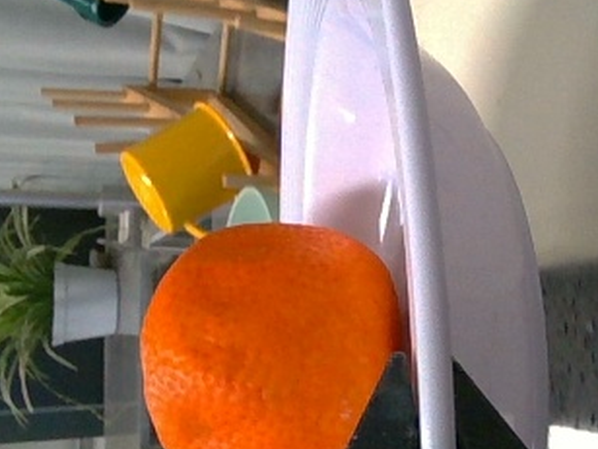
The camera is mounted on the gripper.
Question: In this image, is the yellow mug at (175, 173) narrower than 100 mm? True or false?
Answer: true

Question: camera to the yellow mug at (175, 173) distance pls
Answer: approximately 508 mm

